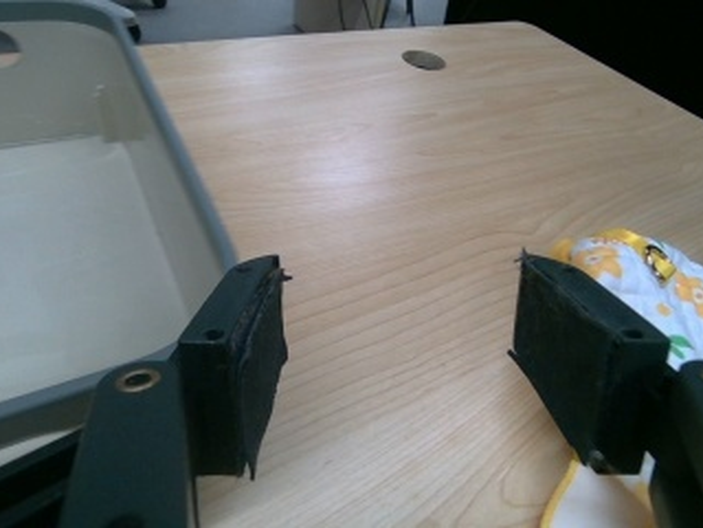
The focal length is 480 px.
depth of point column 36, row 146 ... 0.316 metres
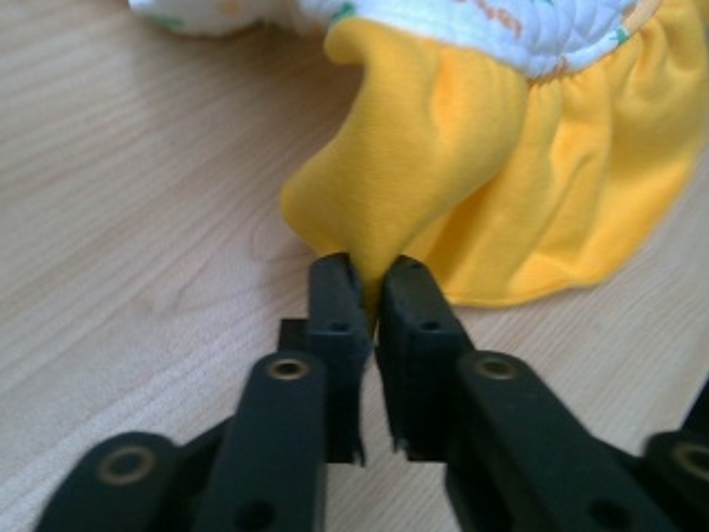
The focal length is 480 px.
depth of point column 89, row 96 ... 0.158 metres
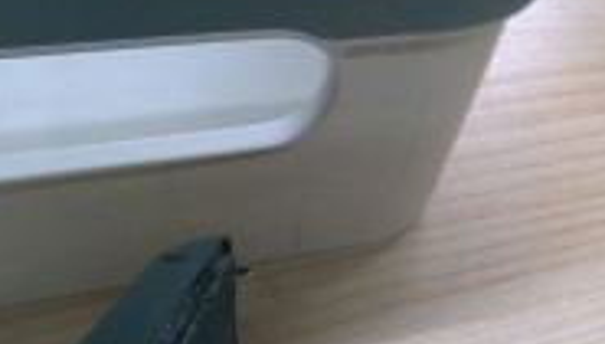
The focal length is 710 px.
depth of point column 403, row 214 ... 0.182 metres
